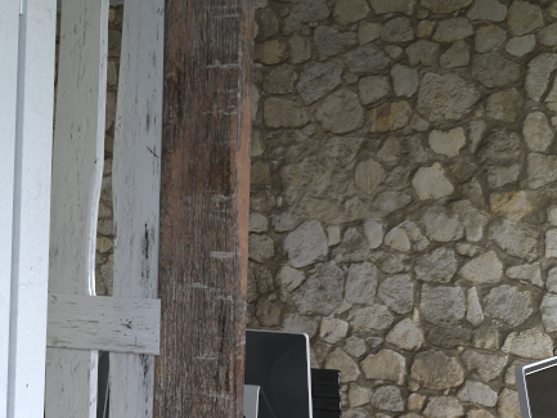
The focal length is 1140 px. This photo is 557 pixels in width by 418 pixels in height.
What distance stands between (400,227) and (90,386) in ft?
9.54

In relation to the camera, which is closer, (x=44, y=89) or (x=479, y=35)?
(x=44, y=89)

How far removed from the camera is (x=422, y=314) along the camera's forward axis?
5.16m

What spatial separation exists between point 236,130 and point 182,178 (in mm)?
158

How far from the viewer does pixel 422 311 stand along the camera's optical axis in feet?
16.9

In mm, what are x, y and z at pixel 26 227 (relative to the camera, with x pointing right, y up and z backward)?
(-479, -34, -2133)

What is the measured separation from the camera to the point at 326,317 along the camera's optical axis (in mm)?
5343

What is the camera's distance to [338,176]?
17.6 ft

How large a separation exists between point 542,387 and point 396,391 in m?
1.95

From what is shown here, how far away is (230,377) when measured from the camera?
234 cm

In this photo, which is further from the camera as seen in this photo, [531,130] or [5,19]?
[531,130]

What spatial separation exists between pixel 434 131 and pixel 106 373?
1.94 meters

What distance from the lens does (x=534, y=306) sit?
496 cm

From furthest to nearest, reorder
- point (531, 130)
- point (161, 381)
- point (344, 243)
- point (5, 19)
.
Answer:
1. point (344, 243)
2. point (531, 130)
3. point (161, 381)
4. point (5, 19)

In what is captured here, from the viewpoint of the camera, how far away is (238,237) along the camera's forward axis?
2363 millimetres

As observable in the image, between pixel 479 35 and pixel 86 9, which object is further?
pixel 479 35

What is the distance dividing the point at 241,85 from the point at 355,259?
2997mm

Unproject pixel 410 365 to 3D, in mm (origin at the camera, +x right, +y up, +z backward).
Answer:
(588, -704, -5169)

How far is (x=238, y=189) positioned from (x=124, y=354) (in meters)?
0.45

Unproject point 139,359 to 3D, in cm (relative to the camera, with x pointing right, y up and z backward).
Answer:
(-30, -32, -244)

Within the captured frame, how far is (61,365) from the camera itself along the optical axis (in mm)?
2517

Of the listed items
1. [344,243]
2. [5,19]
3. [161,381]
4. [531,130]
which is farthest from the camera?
[344,243]

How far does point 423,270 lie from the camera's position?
5168 millimetres
